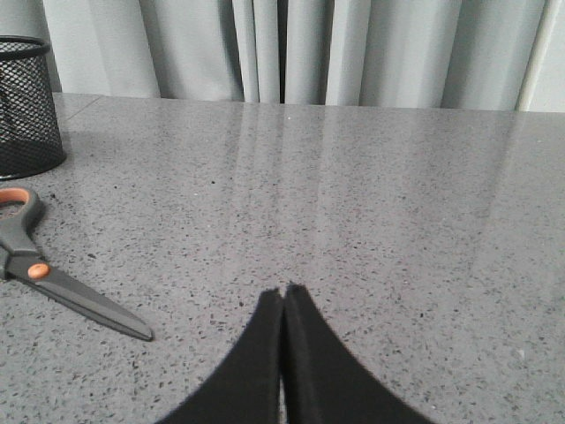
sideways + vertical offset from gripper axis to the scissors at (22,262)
14.6 centimeters to the left, 4.6 centimeters down
